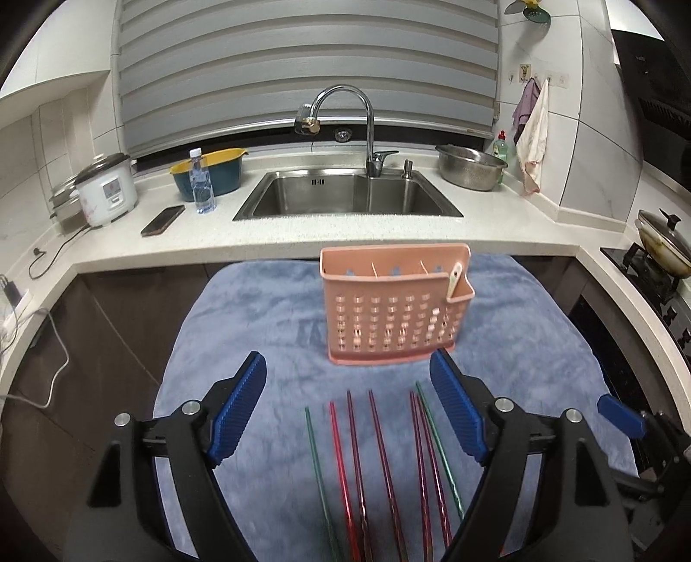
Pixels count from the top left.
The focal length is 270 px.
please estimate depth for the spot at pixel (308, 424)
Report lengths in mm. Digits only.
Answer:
278
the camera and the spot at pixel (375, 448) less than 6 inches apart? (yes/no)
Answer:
No
